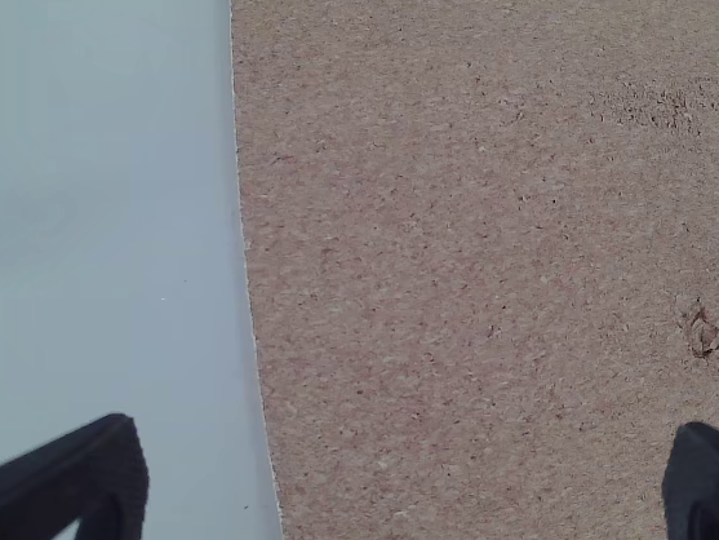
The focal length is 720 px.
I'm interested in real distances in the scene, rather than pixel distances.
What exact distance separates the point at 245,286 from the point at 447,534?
80 mm

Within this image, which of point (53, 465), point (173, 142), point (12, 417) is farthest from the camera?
point (173, 142)

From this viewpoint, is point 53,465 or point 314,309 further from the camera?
point 314,309

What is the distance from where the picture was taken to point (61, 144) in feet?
0.610

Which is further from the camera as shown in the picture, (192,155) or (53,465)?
(192,155)

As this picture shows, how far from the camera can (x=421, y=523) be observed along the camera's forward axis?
16.5cm

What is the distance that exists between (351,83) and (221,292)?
0.068m

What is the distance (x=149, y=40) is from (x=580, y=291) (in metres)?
0.144

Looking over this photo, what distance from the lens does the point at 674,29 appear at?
0.676ft

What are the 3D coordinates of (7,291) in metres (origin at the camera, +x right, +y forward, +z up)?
(-0.099, 0.175, -0.005)

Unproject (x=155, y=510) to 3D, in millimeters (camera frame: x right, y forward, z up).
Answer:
(-53, 164, -60)

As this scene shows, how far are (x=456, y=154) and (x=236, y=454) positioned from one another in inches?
3.82

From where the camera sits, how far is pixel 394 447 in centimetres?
16.9

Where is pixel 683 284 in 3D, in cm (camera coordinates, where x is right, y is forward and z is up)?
(9.1, 18.3, -0.4)

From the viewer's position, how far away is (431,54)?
0.196 metres

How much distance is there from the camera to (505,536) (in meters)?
0.164

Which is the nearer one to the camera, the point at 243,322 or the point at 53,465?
the point at 53,465

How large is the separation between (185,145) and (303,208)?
3.9 cm

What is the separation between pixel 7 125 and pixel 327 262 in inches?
4.33

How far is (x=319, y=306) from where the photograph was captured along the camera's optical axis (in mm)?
177

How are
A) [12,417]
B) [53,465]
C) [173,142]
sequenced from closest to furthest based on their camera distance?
1. [53,465]
2. [12,417]
3. [173,142]

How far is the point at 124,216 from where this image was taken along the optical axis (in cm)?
18.2

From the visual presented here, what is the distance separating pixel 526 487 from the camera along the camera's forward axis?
16.8cm
